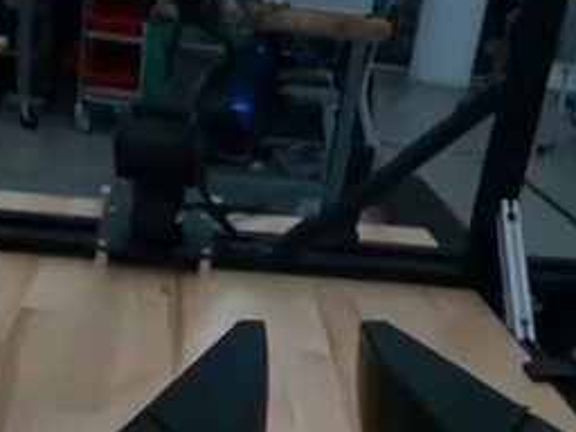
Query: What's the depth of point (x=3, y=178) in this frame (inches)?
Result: About 134.5 inches.
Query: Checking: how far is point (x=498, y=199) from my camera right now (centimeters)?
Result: About 81.1 centimeters.
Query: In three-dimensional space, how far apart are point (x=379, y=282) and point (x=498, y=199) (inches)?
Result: About 6.3 inches.
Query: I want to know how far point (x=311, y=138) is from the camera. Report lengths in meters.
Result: About 3.302 meters.
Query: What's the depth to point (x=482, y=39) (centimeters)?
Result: About 518.4 centimeters.
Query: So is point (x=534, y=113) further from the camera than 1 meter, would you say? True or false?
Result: False.
